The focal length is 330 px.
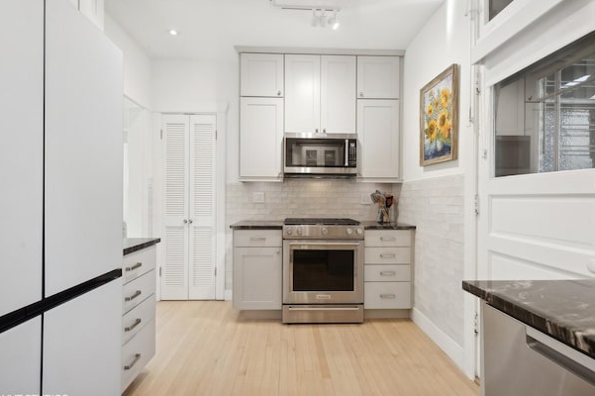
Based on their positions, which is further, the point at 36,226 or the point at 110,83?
the point at 110,83

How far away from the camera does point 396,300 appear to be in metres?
3.20

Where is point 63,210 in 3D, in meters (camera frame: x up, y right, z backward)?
(-0.04, -0.80, -1.14)

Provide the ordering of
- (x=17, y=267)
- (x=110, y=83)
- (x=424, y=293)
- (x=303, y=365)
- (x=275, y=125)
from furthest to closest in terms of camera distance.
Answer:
(x=275, y=125), (x=424, y=293), (x=303, y=365), (x=110, y=83), (x=17, y=267)

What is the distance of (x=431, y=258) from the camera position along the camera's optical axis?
2810 mm

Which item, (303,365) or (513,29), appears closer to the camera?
(513,29)

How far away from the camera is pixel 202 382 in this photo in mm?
2130

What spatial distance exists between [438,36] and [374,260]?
6.81 feet

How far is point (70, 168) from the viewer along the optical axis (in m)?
1.17

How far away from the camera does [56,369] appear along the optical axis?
1.10 meters

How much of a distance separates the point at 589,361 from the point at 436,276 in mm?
2256

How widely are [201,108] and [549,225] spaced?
347 cm

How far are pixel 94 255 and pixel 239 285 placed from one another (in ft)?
6.42

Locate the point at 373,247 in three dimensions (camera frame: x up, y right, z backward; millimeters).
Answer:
(-483, 755, -3203)

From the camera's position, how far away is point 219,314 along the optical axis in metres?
3.40

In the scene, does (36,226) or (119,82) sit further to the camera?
(119,82)

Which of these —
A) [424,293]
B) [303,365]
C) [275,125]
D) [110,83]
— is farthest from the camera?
[275,125]

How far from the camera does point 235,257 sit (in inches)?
125

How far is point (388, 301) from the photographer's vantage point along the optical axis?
10.5 feet

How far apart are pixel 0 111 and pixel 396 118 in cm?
330

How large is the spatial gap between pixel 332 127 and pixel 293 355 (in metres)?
2.25

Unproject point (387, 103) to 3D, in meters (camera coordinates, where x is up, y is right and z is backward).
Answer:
(1.03, 0.98, -3.52)

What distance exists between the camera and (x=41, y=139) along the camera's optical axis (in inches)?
40.8
